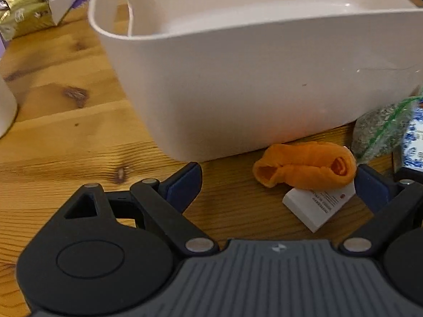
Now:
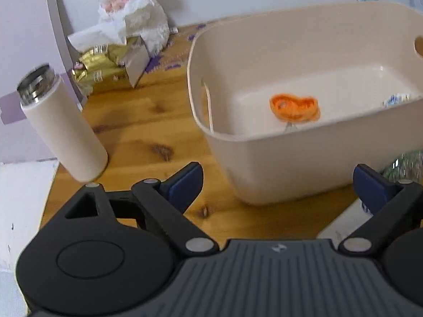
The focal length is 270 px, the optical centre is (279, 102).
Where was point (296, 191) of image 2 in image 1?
[244, 143]
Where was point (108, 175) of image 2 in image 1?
[17, 129]
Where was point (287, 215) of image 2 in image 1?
[232, 177]
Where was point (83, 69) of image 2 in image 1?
[6, 9]
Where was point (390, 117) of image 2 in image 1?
[390, 31]
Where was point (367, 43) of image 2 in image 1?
out of view
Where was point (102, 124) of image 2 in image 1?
[17, 70]
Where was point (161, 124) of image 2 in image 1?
[78, 63]
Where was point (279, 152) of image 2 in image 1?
[220, 68]
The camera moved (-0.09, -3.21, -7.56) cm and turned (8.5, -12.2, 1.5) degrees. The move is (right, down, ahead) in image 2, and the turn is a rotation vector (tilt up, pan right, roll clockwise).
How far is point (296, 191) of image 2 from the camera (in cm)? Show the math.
Match in image 1: (244, 143)
Lens distortion: too large to triangulate
Depth by eye ≈ 24.1 cm
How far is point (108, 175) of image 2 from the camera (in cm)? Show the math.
Match in image 1: (17, 129)
Lens distortion: too large to triangulate
Depth by eye ≈ 29.4 cm
